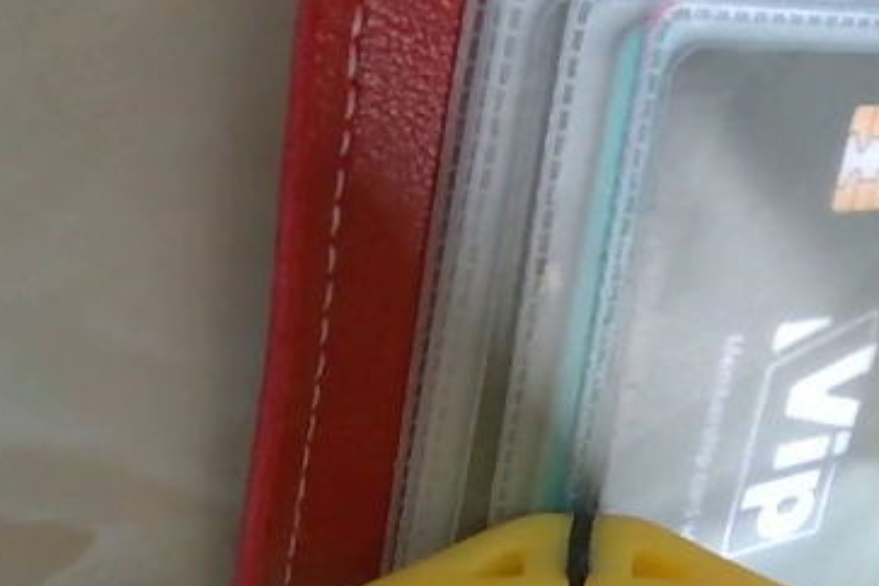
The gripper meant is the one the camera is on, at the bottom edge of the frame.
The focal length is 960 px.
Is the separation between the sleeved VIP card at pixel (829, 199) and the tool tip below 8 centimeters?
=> yes
